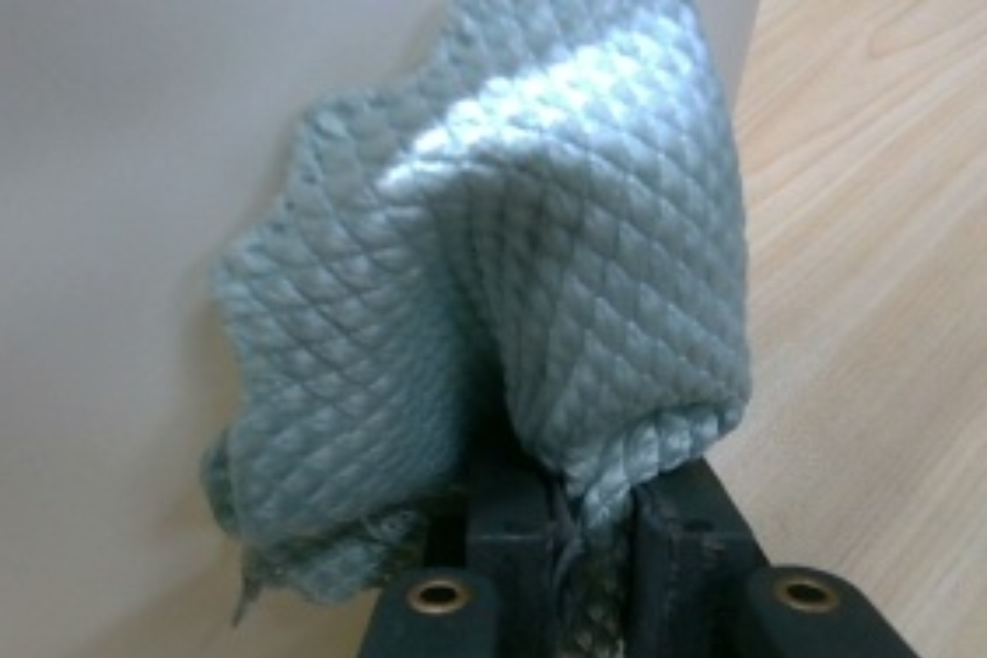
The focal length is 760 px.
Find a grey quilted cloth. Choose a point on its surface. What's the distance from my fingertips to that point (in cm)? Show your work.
Where the fingertips would meet: pixel (579, 470), depth ≈ 11.4 cm
Grey quilted cloth: pixel (484, 271), depth ≈ 8.2 cm
Ahead = object depth − fingertip depth = 8.2 − 11.4 = -3.2 cm
Right of the fingertips ≈ -1.3 cm
Down from the fingertips ≈ -2.3 cm
Distance = √(ahead² + right² + down²) = √((-3.2)² + (-1.3)² + (-2.3)²) = 4.1 cm
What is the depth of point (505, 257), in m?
0.080
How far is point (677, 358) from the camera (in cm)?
8.4
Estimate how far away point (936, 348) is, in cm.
19.3
